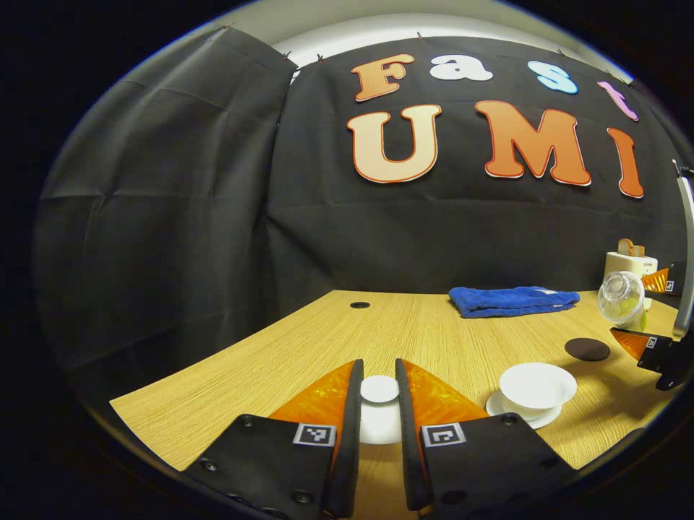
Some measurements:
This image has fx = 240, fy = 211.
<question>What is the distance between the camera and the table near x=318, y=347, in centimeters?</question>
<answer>40.4cm</answer>
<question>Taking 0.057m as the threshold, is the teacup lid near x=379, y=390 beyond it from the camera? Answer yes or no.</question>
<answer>yes</answer>
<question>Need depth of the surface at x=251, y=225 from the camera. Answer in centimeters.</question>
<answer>74.4cm</answer>
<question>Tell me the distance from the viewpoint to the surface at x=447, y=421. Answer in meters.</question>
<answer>0.066m</answer>
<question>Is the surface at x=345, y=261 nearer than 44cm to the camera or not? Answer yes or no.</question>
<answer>no</answer>
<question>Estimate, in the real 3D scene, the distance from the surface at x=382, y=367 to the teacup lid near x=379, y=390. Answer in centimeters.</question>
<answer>25.4cm</answer>
